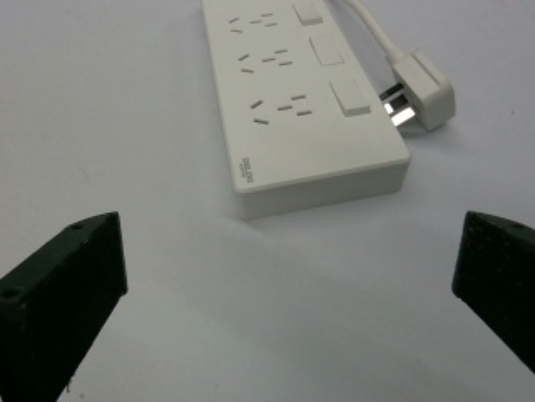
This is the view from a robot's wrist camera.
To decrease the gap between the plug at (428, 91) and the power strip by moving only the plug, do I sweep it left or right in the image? left
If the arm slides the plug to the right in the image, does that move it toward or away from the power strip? away from
